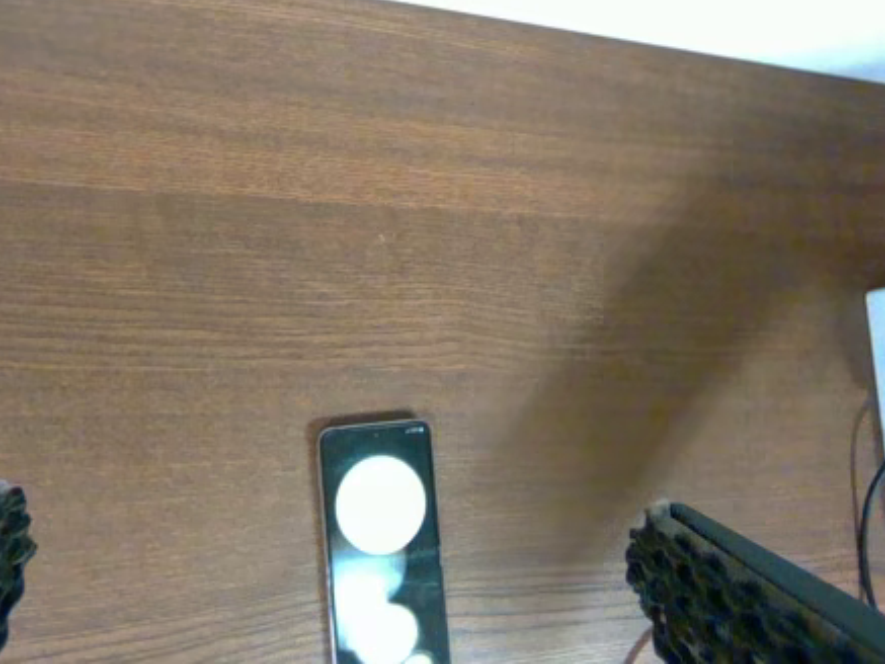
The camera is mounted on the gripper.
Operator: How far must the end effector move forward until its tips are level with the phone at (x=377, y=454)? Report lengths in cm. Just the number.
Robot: 24.3
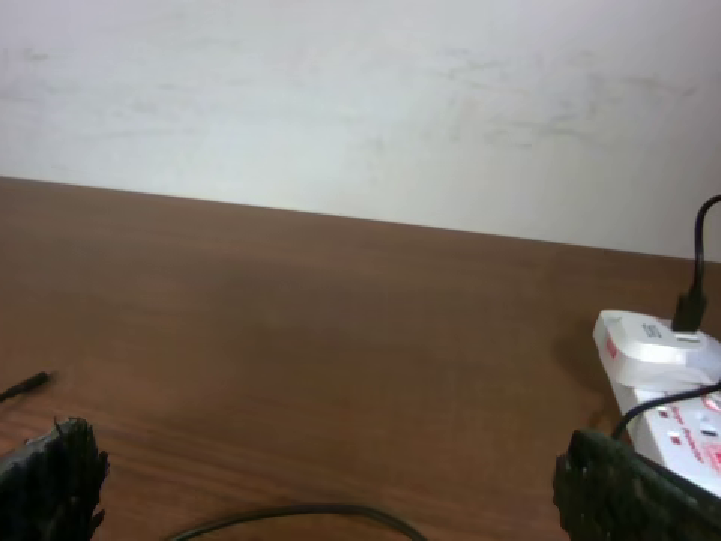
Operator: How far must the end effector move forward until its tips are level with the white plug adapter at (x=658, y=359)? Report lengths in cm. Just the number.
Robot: 19.5
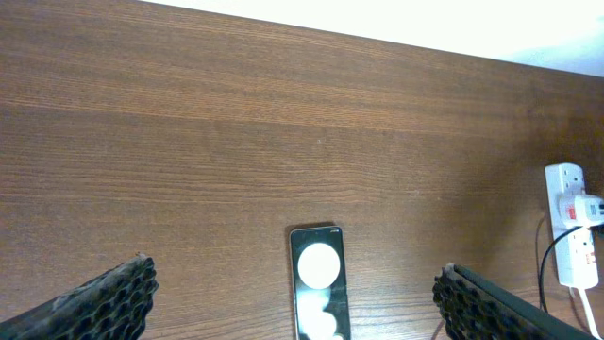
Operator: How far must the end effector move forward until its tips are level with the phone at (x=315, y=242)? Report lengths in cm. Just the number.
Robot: 24.3
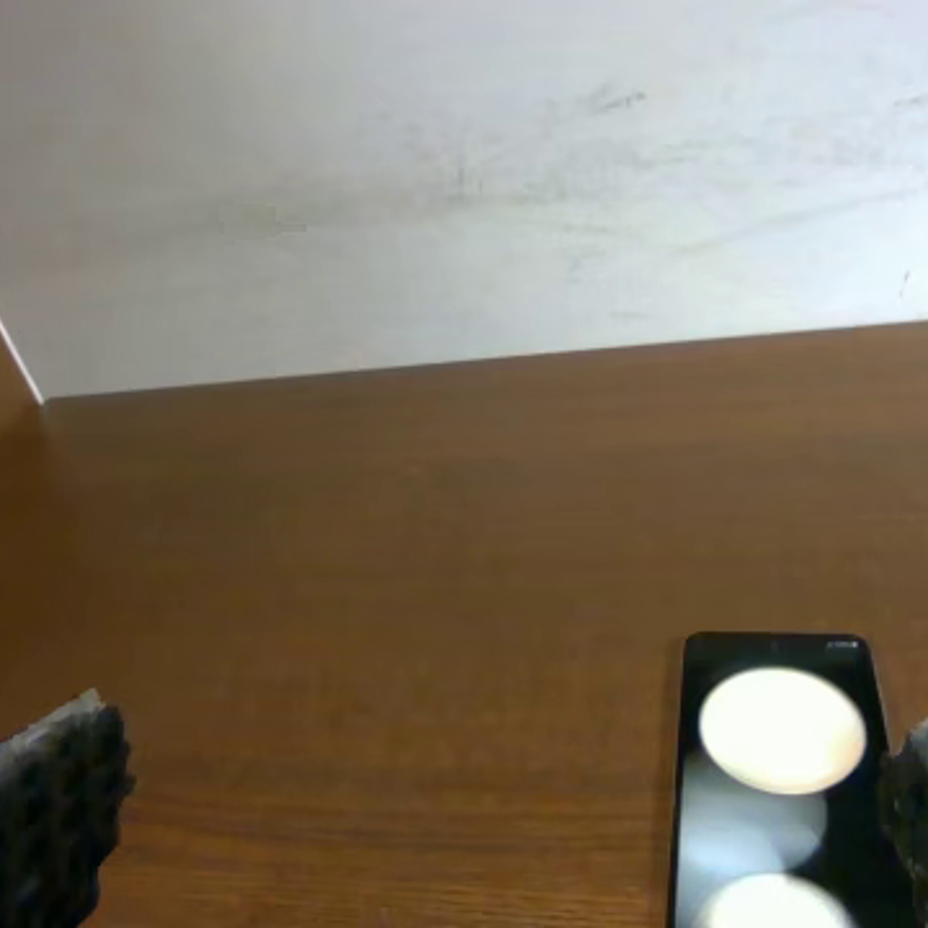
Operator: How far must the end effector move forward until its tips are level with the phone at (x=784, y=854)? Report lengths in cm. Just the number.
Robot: 10.9
